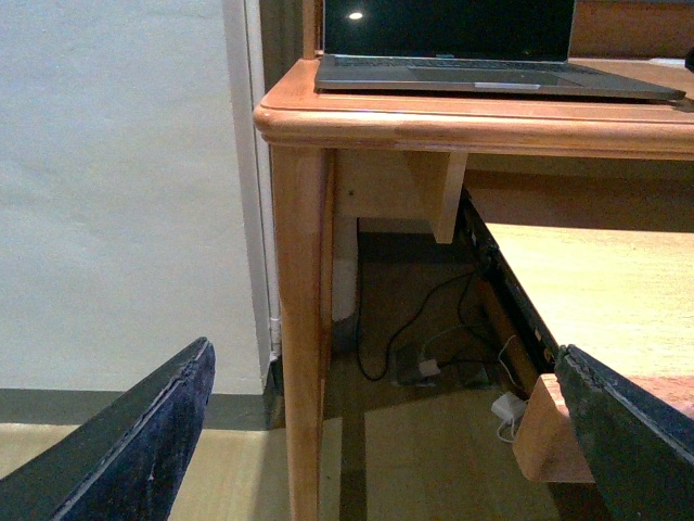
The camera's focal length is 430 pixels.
Question for the scene: gripper goes 39 centimeters ahead in its facing direction — is the desk leg seen at (297, 326) still beyond it? Answer yes or no.
no
Measure the sideways offset of the desk leg seen at (297, 326) from the jaws. Give it in cm. Reply in plain English.
Approximately 5.4 centimeters to the left.
